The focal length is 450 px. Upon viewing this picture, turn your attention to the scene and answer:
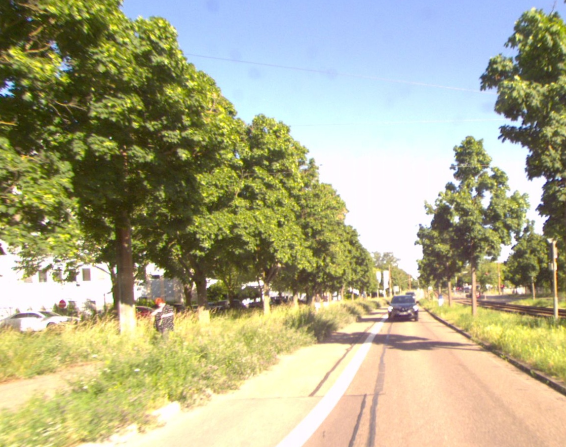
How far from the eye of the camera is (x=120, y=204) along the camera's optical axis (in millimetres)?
16093

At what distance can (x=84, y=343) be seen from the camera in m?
13.3

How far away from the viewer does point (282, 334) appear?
40.0 ft

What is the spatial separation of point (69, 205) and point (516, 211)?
18.0m

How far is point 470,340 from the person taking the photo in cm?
1362

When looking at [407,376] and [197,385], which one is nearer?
[197,385]

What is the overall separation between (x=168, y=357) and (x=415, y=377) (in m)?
4.47

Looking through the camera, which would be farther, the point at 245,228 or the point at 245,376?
the point at 245,228

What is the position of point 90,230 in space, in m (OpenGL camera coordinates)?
(-5.75, -0.36, -16.52)

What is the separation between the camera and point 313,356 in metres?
12.3

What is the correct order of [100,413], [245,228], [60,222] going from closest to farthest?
[100,413] < [60,222] < [245,228]

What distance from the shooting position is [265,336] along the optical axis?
440 inches

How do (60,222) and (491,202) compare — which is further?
(491,202)

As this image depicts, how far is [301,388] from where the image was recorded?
8.19m

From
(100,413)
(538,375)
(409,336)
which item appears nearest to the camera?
(100,413)

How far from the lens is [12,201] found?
10.1 metres

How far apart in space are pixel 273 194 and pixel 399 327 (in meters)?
8.71

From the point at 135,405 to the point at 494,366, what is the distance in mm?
6854

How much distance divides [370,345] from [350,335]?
3.95m

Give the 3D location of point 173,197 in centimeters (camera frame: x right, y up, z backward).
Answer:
(-255, 57, -1277)

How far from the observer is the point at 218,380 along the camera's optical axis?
745 cm

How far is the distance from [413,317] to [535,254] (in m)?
28.8

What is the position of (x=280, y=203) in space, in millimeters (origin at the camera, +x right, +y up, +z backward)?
(112, 860, -21778)
